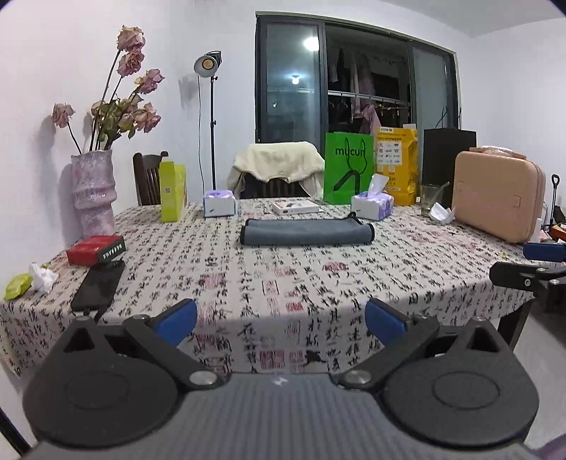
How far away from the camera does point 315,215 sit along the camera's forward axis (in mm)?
801

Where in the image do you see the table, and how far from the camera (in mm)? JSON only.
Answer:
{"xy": [442, 283], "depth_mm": 378}

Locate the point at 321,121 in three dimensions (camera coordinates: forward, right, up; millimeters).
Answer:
(2316, 380, 1078)

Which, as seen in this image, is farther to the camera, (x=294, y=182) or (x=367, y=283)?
(x=294, y=182)

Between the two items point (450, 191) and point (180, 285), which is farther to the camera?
point (450, 191)

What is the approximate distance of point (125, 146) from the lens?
92.2cm

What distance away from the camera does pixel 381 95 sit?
3.285 meters

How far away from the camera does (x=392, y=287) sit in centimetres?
37.9

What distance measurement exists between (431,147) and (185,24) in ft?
6.734

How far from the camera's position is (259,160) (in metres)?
1.688

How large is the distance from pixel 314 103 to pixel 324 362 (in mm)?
2420

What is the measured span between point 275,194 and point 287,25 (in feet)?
5.753

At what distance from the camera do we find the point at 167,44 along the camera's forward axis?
1243 mm

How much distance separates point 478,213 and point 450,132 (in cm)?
32.9

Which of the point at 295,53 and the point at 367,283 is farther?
the point at 295,53

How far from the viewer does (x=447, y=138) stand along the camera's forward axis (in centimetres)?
77.7

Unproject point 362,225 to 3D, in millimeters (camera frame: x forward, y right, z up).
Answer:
(571, 180, 24)

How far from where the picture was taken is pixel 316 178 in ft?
5.844
